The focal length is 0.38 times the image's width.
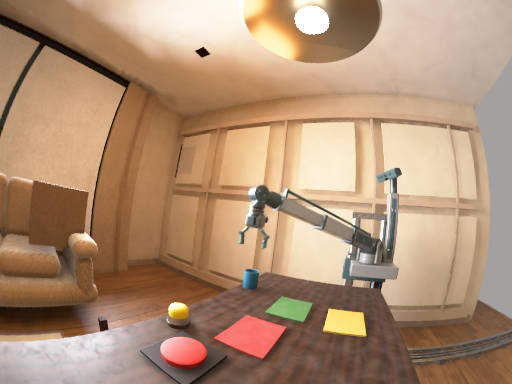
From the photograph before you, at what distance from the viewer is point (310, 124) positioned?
2277mm

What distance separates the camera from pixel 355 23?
1.740ft

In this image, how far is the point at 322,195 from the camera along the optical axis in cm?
205.5

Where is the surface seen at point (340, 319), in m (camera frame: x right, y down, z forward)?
(0.292, 0.440, 0.526)

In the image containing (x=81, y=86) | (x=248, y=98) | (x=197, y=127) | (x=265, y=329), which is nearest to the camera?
(x=265, y=329)

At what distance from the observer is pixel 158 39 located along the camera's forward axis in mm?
1501

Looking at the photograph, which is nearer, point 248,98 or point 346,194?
point 346,194

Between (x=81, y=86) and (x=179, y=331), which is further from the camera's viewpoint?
(x=81, y=86)

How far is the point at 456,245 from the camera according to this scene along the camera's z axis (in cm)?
124.5

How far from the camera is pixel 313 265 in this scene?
1982mm

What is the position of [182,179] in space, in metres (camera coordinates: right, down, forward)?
(-1.233, -0.210, 3.097)

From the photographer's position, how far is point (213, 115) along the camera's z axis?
10.309 ft

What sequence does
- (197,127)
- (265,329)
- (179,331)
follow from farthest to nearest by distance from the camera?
(197,127) → (265,329) → (179,331)

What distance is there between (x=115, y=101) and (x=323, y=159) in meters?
2.905

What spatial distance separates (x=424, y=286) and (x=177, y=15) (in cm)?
375.0

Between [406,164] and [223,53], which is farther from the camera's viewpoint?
[223,53]

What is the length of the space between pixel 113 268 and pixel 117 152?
5.412ft

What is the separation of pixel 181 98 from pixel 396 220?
3314 mm

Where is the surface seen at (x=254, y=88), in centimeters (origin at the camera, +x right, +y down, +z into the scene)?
(-2.1, -144.4, 244.9)

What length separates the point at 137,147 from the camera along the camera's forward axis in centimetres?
246.5

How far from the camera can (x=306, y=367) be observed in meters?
0.302

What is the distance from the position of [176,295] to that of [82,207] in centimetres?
153.3

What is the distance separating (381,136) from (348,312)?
6.845 feet
